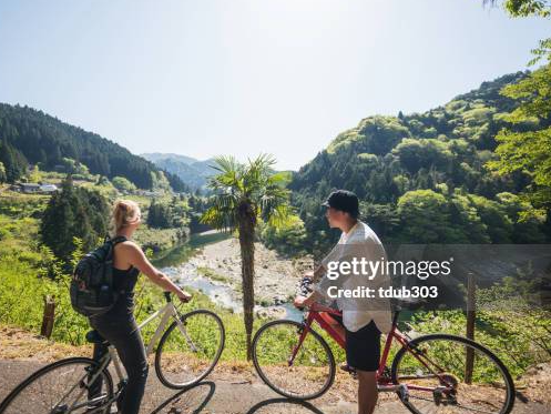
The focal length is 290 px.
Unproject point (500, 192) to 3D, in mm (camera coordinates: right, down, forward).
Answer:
(52418, -3439, 71834)

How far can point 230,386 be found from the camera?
163 inches

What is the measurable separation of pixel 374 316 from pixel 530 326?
8458mm

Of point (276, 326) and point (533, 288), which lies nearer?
point (276, 326)

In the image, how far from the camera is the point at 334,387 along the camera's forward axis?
436 cm

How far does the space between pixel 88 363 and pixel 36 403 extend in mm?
484

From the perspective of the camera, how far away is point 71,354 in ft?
16.2

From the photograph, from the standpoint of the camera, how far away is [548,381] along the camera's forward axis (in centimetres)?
464

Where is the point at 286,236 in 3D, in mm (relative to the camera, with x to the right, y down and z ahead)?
(2444, 7484, 72287)

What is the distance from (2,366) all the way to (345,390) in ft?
17.4

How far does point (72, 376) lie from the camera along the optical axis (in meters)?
2.79

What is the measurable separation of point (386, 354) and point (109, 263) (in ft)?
10.9

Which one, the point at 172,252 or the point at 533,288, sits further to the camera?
the point at 172,252

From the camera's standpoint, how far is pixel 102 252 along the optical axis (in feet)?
8.55

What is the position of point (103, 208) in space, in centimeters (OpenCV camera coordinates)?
(-4191, 29, 6624)

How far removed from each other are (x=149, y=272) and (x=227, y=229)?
8632 millimetres

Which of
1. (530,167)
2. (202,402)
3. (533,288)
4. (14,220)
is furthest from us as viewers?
(14,220)

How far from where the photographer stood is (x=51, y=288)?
10224 mm

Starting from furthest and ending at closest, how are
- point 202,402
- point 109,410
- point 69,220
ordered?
point 69,220 → point 202,402 → point 109,410

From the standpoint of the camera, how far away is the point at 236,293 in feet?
147

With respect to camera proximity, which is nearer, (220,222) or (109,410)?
(109,410)

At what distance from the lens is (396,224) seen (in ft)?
195

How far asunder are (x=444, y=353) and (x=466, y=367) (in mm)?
1492
